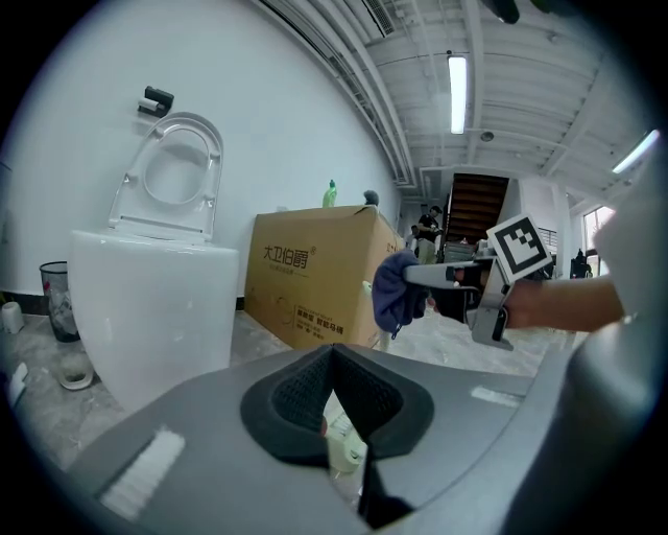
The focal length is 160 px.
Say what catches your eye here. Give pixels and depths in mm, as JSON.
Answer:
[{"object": "cloth", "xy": [398, 293], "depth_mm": 223}]

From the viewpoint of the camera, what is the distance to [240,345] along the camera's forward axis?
597mm

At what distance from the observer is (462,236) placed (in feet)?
10.23

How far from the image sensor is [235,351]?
54.7 cm

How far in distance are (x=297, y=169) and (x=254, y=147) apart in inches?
16.01

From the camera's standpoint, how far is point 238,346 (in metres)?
0.59

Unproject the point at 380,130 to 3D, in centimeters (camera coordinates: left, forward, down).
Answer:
(-78.7, 205.5, -225.3)

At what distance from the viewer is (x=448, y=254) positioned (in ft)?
8.26

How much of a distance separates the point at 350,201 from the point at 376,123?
1.50 metres

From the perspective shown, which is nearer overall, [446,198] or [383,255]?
[383,255]

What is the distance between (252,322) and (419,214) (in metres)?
4.80

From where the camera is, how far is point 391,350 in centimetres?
79.3

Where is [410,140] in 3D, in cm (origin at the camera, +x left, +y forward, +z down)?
(-147.5, 232.6, -238.9)

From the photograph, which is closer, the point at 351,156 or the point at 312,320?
the point at 312,320

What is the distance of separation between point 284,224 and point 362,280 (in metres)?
0.49

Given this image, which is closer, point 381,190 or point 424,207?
point 381,190

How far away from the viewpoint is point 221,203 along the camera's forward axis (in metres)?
0.76

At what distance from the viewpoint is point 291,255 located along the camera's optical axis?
0.70 metres
